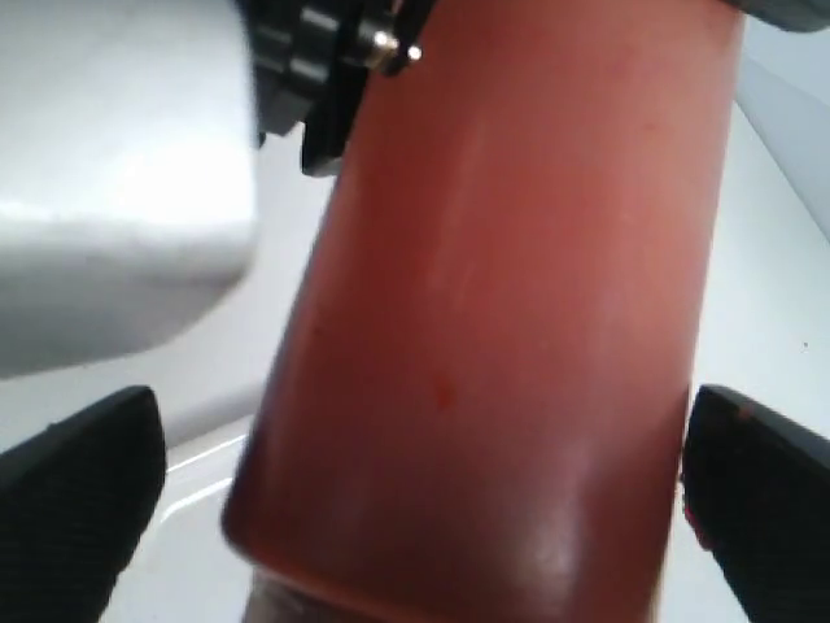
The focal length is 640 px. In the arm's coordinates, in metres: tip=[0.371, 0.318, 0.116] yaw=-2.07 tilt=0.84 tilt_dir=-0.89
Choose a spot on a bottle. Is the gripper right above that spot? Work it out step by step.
Bottle: pixel (492, 325)
Going straight down, the gripper lands at: (422, 463)
Gap right in the picture ≈ -0.007 m (measured in the arm's xy plane; from this camera angle, the point appears right of the landing spot)
Gap up in the picture ≈ 0.015 m
Picture right, in the arm's axes = (cos(yaw), sin(yaw)) = (cos(-2.07), sin(-2.07)) = (-0.479, -0.878)
Picture up, in the arm's axes = (-sin(yaw), cos(yaw)) = (0.878, -0.479)
Move = gap right × picture right + gap up × picture up = -0.007 × (-0.479, -0.878) + 0.015 × (0.878, -0.479) = (0.017, -0.001) m
Goal = tip + move = (0.371, 0.318) + (0.017, -0.001) = (0.388, 0.317) m
Length of the move = √(0.017² + (-0.001)²) = 0.017 m
Lined up (within 0.02 m)? 0.017 < 0.02, so yes
